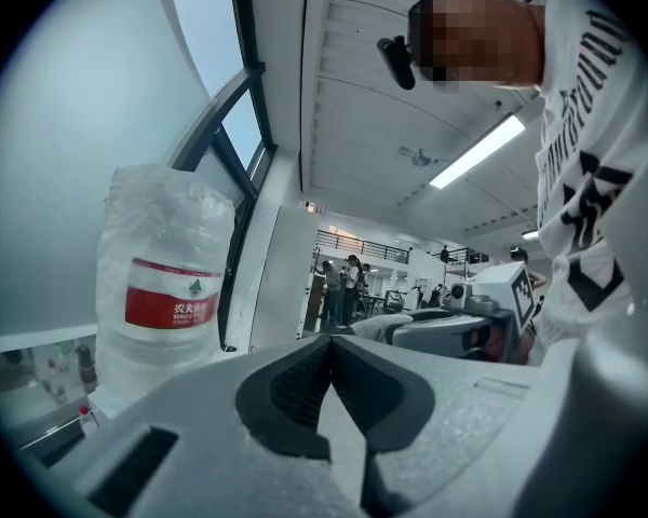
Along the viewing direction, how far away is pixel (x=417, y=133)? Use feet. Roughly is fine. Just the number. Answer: 4
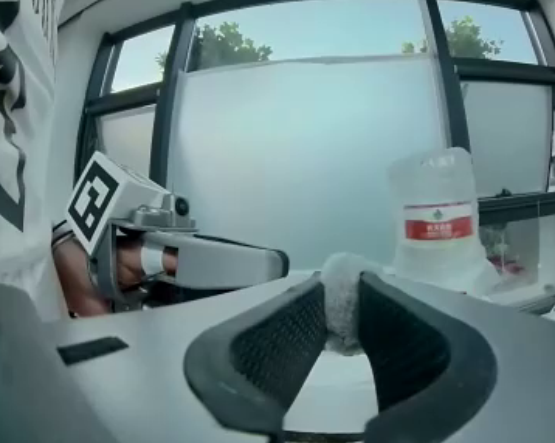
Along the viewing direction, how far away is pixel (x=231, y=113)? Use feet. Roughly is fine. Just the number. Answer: 4
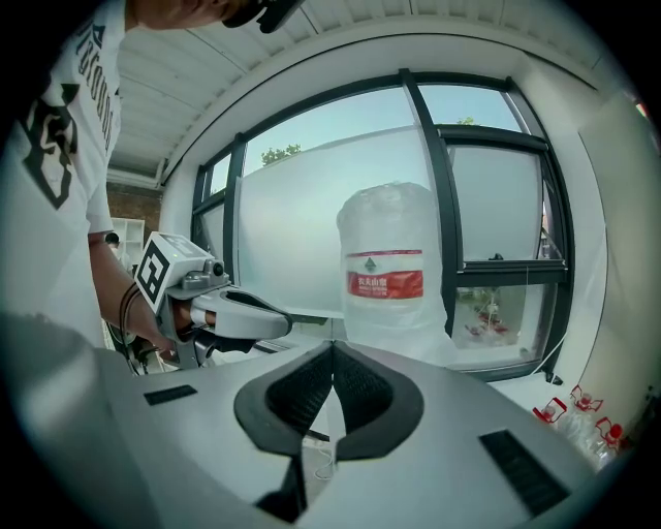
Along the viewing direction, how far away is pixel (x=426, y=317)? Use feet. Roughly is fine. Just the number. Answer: 1
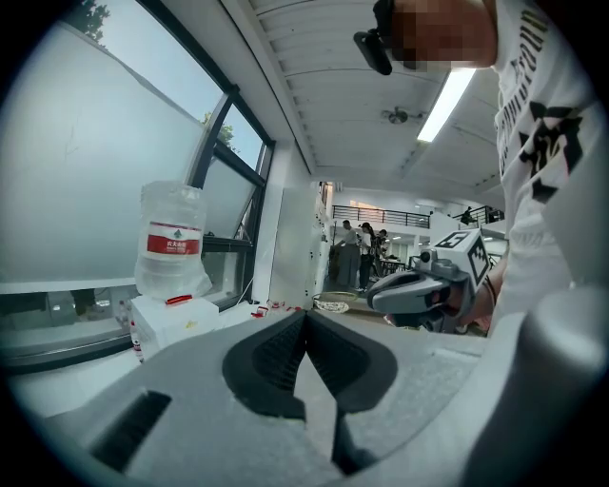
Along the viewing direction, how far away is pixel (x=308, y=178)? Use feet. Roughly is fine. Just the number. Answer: 9
